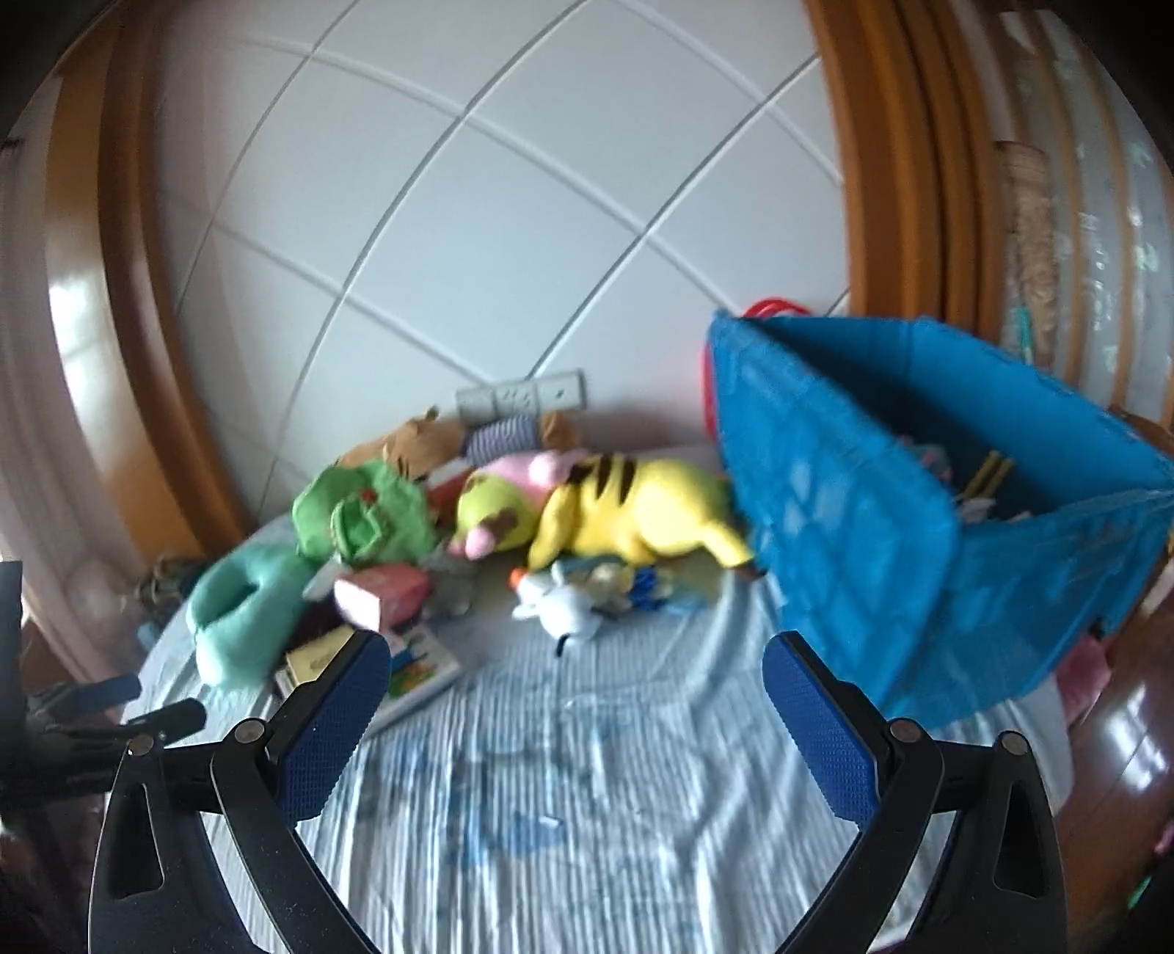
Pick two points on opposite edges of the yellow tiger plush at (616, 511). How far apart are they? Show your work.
True size: about 24.3 cm
Edges: (542, 512), (729, 510)
Size in pixels = sqrt((729 - 542)^2 + (512 - 510)^2) = 187 px
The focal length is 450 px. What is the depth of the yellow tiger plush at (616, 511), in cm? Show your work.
Depth = focal length * true size / size in pixels = 450 * 24.3 / 187 = 58.5 cm
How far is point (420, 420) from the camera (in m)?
0.789
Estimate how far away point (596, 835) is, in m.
0.316
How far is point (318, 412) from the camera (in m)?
0.855
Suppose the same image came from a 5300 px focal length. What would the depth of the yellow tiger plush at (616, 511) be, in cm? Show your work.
Depth = focal length * true size / size in pixels = 5300 * 24.3 / 187 = 688.7 cm
